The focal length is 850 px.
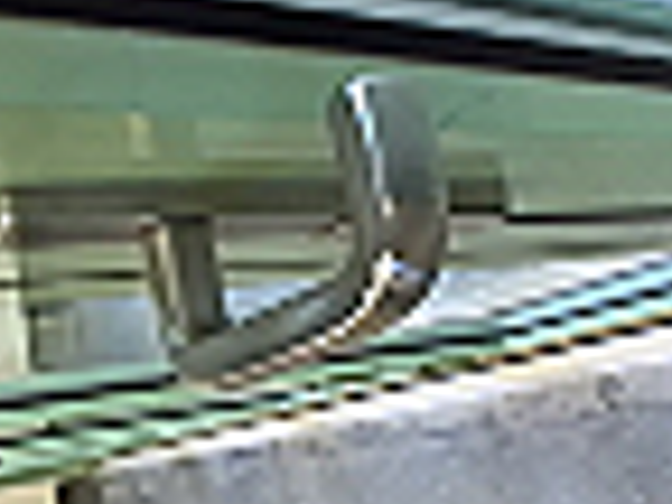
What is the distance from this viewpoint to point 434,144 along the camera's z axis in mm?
179

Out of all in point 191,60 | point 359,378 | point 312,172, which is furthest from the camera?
point 359,378

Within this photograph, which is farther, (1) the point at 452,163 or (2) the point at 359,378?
(2) the point at 359,378

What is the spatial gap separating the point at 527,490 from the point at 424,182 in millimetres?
1663

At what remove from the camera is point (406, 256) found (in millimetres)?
173

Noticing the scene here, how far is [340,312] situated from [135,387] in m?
1.120

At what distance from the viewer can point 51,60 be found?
0.203 m

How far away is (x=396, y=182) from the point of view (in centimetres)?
17.2

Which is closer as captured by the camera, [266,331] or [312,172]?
[266,331]

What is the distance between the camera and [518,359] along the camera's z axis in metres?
1.710

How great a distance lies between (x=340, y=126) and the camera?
17.8 centimetres

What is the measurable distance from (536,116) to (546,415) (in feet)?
4.767

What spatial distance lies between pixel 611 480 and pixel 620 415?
13.1 cm

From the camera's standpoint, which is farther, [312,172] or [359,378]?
[359,378]

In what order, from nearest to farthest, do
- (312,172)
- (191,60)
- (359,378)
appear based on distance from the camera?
(191,60)
(312,172)
(359,378)

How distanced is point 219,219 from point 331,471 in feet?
7.472

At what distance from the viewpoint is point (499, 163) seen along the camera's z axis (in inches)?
12.67

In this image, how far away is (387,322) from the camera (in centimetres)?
19.0

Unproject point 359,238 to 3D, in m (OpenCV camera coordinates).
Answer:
(0.005, -0.003, 0.182)

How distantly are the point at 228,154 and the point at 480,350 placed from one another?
1426 millimetres

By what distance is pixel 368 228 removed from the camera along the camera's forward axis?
176mm

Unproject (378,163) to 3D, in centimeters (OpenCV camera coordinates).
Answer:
(0.9, -1.8, 17.2)

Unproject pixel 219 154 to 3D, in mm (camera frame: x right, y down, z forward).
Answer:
(-33, -28, 251)
